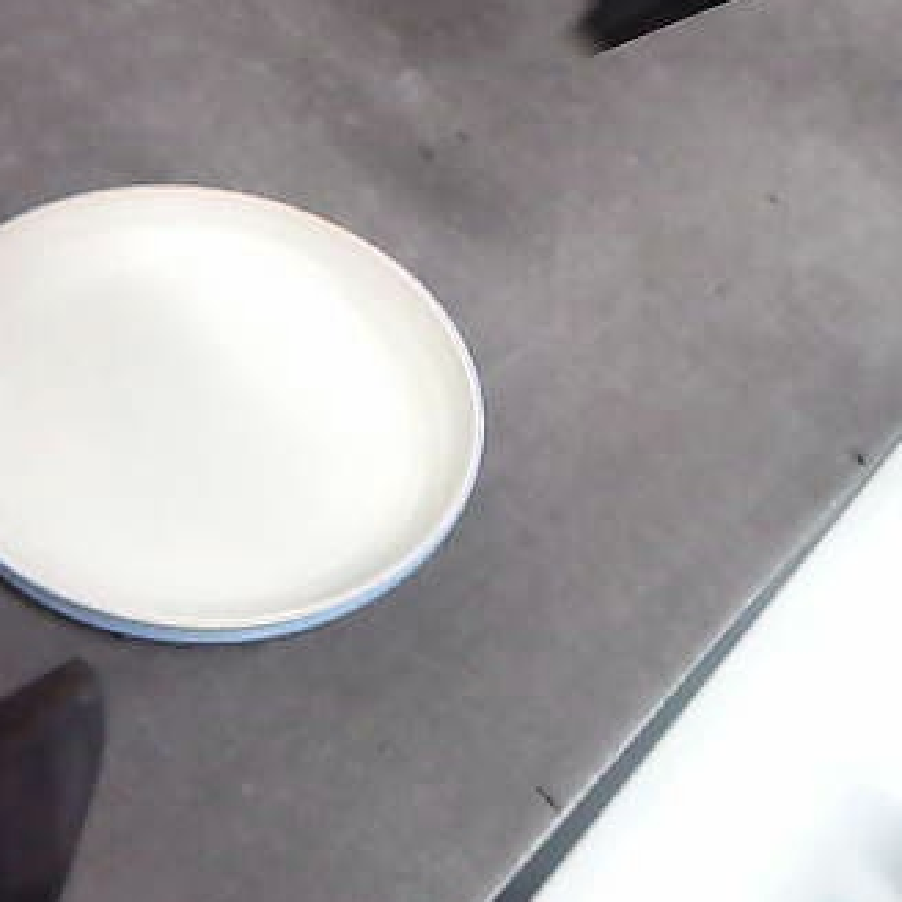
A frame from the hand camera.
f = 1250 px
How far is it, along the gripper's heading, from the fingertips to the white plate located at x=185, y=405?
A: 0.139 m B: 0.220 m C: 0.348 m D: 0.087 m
C
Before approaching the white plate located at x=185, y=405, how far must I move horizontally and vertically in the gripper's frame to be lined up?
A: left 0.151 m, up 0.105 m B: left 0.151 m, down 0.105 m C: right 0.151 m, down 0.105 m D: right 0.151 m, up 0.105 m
B
